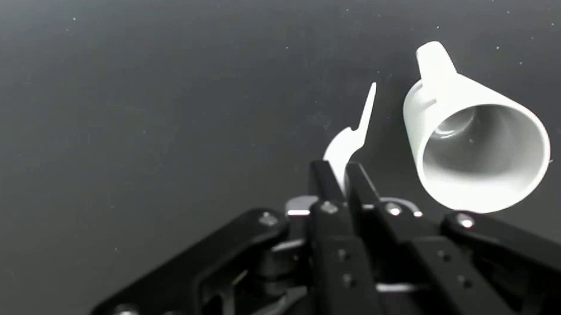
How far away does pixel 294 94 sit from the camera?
440mm

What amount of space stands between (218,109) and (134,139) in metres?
0.106

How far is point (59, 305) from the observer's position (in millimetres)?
597

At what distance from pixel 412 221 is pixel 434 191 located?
20.9cm

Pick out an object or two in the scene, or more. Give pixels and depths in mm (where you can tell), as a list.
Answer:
- spoon (346,143)
- cup (471,174): 355 mm

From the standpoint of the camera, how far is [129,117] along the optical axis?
0.470 meters

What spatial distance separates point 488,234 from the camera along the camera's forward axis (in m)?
0.117

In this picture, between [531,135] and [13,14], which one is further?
[13,14]

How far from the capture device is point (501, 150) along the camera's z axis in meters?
0.351

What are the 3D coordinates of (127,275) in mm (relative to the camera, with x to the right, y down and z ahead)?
(-199, 154, 561)

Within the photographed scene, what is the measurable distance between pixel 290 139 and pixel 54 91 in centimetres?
26.7

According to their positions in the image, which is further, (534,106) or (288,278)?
(534,106)

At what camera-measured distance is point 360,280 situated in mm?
92

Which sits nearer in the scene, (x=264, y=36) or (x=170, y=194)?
(x=264, y=36)

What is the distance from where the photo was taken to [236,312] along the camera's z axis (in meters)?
0.115

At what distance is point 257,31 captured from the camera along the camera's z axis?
417 millimetres

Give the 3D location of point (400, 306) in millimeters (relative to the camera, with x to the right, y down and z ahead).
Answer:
(25, 31, 94)

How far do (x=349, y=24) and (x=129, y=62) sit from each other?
22.8cm
